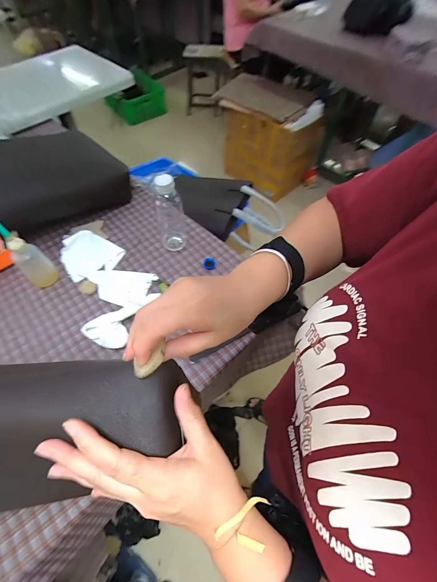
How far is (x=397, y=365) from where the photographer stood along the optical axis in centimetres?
16.4

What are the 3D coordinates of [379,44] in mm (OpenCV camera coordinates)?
(920, -1409, 1677)

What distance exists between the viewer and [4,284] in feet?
2.051

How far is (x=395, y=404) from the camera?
157 mm

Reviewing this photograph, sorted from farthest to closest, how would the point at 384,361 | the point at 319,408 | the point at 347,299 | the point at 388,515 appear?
1. the point at 347,299
2. the point at 319,408
3. the point at 384,361
4. the point at 388,515

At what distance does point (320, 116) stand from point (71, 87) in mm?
1659

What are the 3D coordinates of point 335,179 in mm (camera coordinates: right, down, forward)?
(910, -862, 2174)

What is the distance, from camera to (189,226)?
0.748 m

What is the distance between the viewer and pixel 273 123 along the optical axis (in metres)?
1.749

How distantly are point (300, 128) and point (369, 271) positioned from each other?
5.972 feet

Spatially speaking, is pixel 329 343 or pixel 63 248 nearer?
pixel 329 343

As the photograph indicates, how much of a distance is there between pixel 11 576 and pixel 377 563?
52.1cm

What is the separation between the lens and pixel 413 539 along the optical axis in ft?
0.391

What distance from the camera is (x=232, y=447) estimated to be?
1017 millimetres

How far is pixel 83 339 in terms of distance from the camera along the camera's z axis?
0.536 metres

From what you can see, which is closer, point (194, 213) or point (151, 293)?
point (151, 293)

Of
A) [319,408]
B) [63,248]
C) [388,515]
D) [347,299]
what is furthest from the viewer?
[63,248]

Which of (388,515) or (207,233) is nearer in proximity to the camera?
(388,515)

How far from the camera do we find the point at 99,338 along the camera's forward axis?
0.522 m

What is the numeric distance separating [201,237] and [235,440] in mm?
852

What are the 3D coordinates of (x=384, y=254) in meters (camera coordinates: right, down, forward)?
(0.132, -0.027, 0.216)

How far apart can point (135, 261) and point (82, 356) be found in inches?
10.84

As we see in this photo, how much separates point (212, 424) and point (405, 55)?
209.2 centimetres
